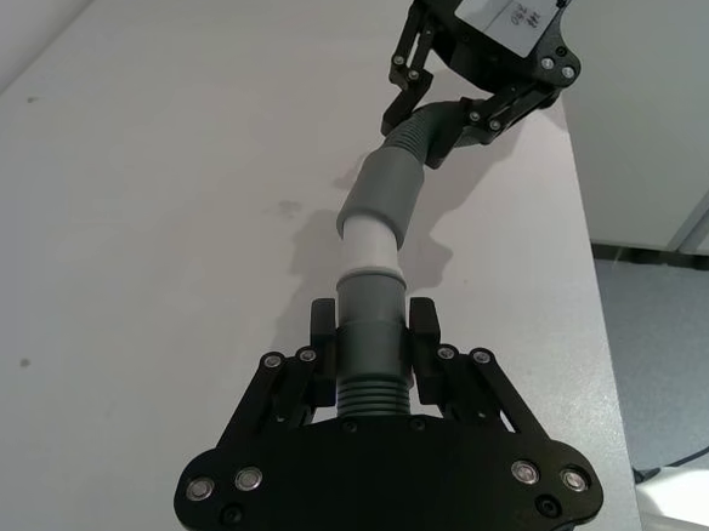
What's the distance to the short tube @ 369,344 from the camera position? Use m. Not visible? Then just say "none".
0.155 m.
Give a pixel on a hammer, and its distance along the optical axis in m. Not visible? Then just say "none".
none
